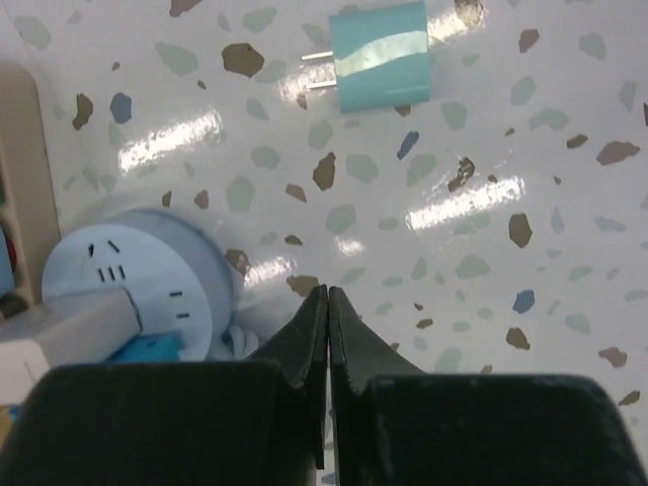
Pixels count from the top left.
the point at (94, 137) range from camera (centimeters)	21.6
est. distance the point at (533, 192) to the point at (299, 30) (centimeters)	14.9
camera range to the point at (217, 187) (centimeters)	22.3
